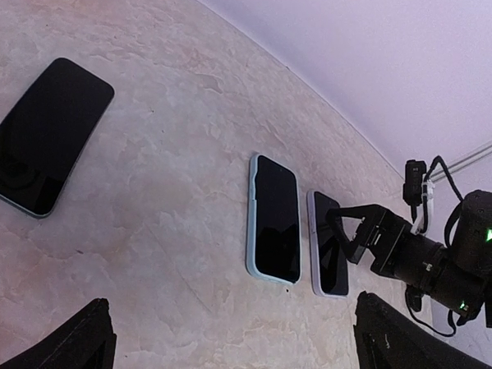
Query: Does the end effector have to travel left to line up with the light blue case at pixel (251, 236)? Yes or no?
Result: no
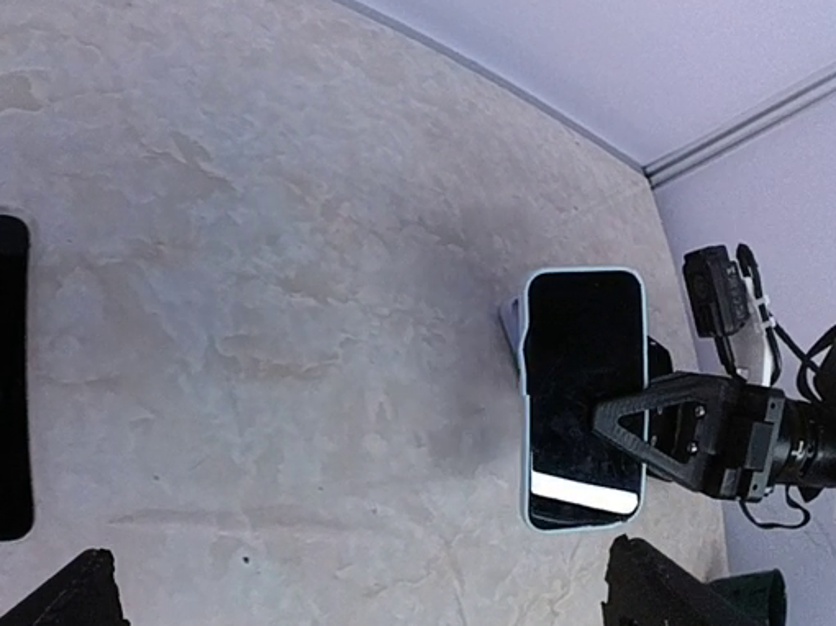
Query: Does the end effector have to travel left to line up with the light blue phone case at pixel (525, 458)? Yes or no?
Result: no
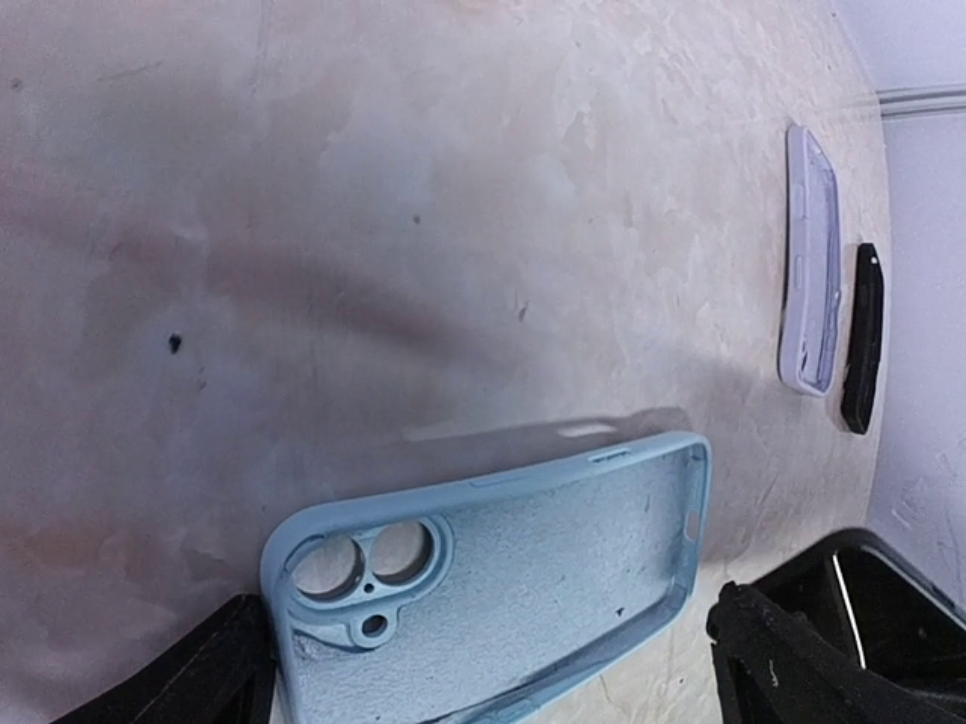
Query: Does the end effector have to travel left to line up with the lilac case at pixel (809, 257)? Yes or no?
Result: no
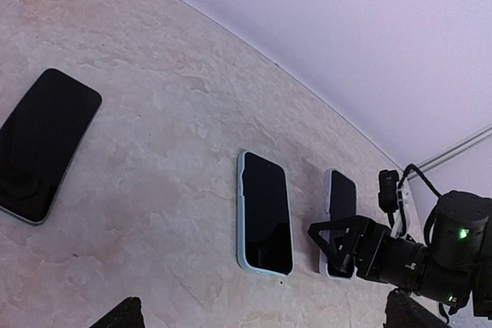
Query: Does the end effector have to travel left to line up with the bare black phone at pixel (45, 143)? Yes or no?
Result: yes
